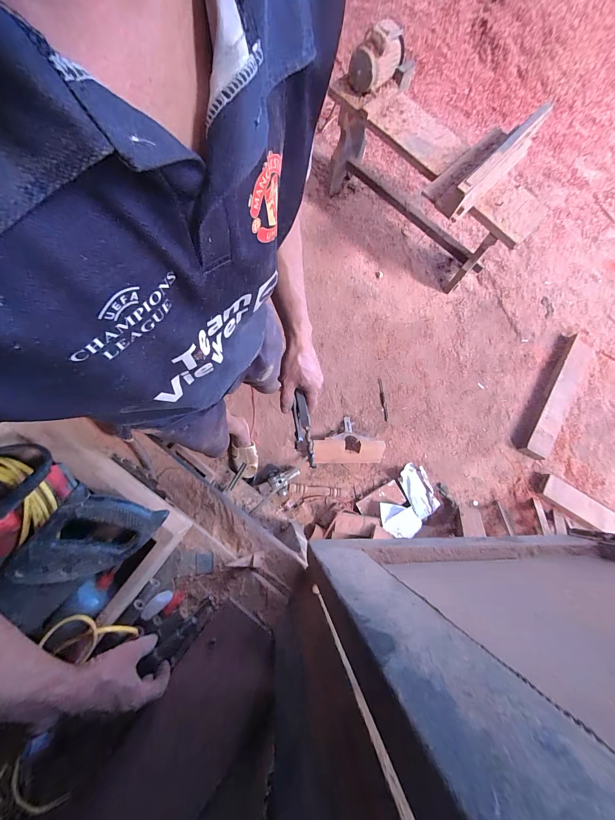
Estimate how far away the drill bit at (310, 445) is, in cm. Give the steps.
Edges: (307, 426), (313, 469)
Physical size: about 7.8 cm
Size in the image = sqrt((313 - 307)^2 + (469 - 426)^2) = 43 px
Focal length: about 300 px
Depth = focal length * physical size / size in the image = 300 * 7.8 / 43 = 54.4 cm
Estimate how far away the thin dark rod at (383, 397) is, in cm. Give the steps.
Edges: (378, 378), (387, 422)
Physical size: about 21.1 cm
Size in the image = sqrt((387 - 378)^2 + (422 - 378)^2) = 45 px
Depth = focal length * physical size / size in the image = 300 * 21.1 / 45 = 140.7 cm
